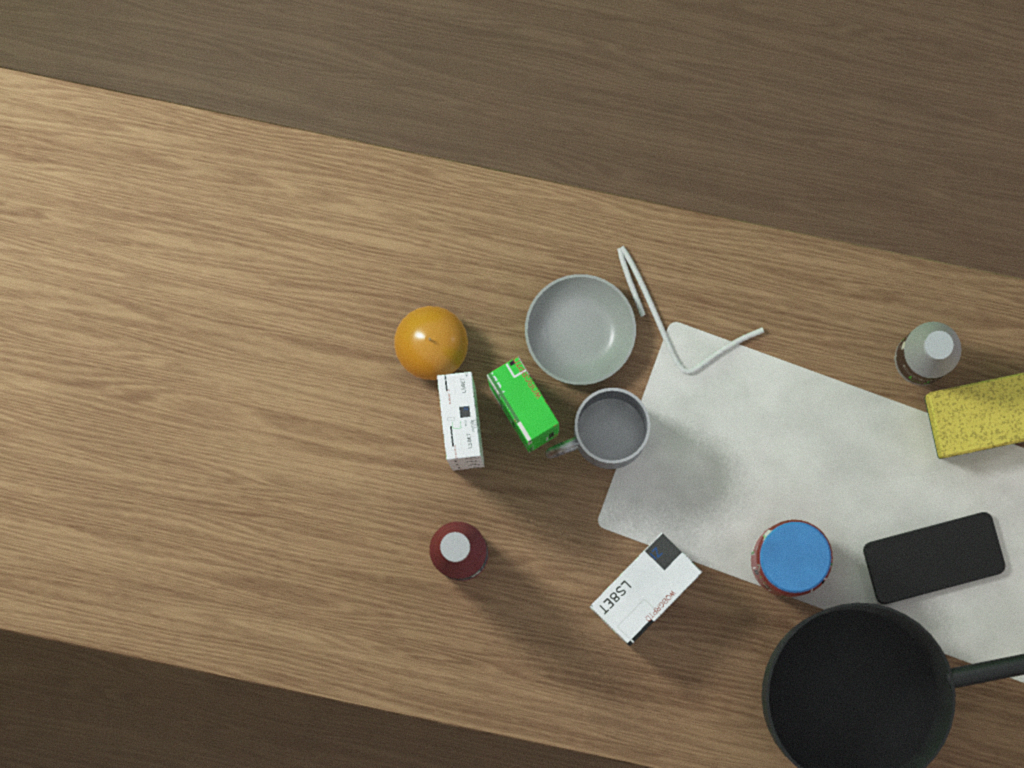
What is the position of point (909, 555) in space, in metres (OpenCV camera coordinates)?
(0.434, 0.187, 3.379)

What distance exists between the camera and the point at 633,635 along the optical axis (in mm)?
3306

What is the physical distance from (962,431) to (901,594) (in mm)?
190

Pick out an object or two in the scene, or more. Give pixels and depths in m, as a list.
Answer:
- pot [865,689]: 3.371 m
- box [645,589]: 3.310 m

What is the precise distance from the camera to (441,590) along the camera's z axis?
3392mm

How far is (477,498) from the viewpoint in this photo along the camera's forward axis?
3.400 m

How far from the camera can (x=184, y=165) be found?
3436 millimetres

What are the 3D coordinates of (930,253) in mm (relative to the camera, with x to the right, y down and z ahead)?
(559, -174, 4129)

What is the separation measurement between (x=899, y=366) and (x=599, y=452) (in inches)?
13.43

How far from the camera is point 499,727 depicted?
337.8 cm

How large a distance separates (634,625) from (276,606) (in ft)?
1.309

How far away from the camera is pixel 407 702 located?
3.382 meters

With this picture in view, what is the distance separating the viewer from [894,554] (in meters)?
3.379

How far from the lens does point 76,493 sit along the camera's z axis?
3406 millimetres

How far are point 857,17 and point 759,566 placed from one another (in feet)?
3.692
